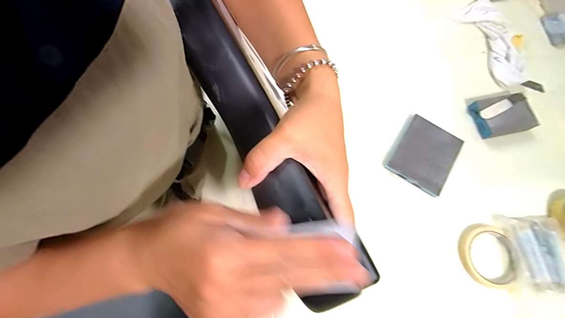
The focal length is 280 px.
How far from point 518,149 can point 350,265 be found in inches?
20.23

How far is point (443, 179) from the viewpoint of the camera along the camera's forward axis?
469 mm

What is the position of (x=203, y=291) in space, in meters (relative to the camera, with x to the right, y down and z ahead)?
(-0.047, 0.079, 0.166)

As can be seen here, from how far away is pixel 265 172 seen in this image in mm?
201

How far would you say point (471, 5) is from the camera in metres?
0.599

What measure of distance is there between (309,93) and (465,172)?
0.399 meters

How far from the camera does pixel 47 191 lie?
0.156 m

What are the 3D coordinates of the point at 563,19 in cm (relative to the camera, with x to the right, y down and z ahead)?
(57.8, -28.8, 57.8)

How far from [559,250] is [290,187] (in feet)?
1.684

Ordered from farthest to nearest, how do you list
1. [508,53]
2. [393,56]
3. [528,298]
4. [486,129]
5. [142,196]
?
[393,56] > [508,53] > [486,129] > [528,298] > [142,196]

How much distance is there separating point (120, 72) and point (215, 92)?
0.075 meters

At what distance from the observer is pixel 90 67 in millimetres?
152

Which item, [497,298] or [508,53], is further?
[508,53]

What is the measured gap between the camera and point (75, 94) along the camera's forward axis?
0.152 meters

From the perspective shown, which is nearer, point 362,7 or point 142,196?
point 142,196

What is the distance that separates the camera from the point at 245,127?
23.1 cm

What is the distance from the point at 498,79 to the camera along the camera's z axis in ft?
1.771

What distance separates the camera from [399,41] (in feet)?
2.131

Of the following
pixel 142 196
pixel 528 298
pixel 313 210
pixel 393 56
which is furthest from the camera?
pixel 393 56

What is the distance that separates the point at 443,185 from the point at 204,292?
17.36 inches

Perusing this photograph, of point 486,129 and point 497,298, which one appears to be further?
point 486,129

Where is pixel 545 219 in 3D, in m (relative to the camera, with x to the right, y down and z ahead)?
(0.432, 0.099, 0.461)

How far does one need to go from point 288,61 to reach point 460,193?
39.5 cm
